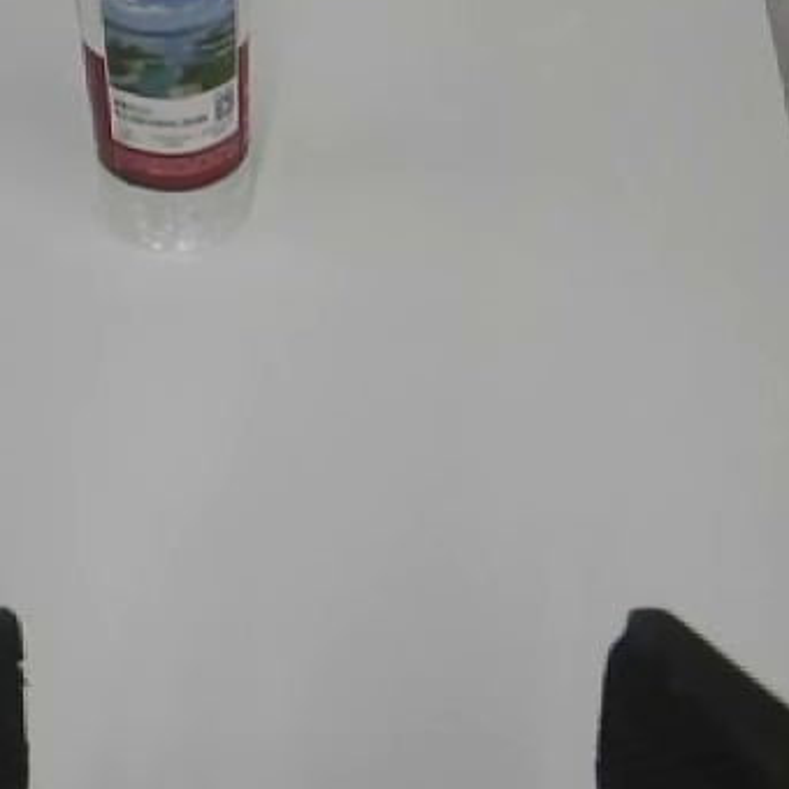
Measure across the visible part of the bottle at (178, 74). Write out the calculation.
Physical size ≈ 5.4 cm
Edge pixels: (85, 75), (246, 74)
Size in the image = √((246 - 85)² + (75 - 74)²) = 161 px
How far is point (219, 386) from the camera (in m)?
0.399
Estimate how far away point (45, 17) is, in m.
0.523
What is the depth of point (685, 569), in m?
0.366
